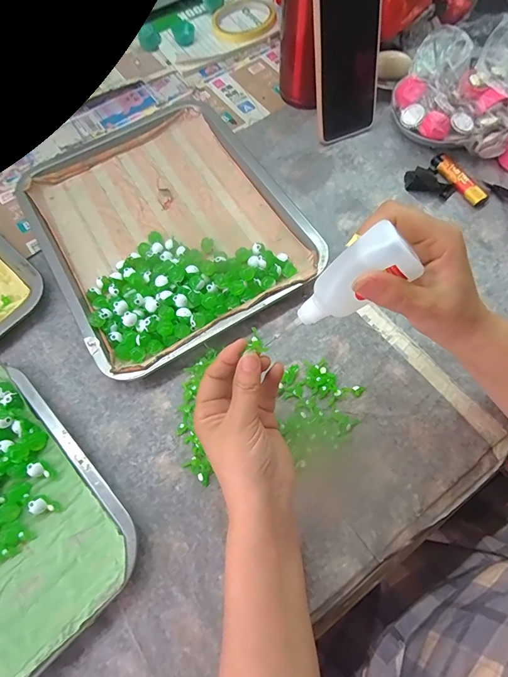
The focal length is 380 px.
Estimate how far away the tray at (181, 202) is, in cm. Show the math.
Endpoints: (86, 346), (318, 231)
Physical span ≈ 29.5 cm
Span in the image = √((318 - 86)² + (346 - 231)²) = 259 px
Depth = focal length · physical span / span in the image = 380 · 29.5 / 259 = 43.3 cm
